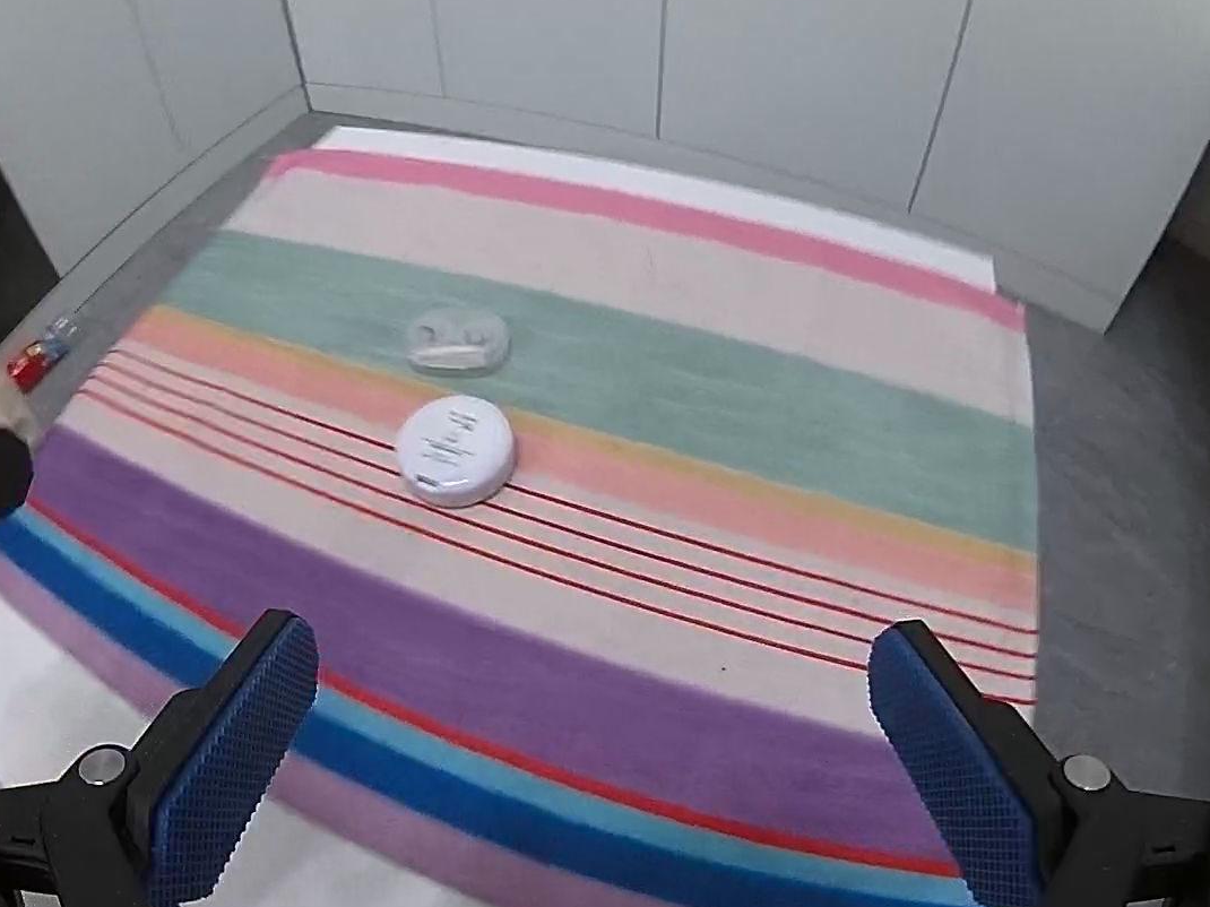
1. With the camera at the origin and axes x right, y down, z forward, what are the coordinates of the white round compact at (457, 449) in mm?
(-60, 12, 321)
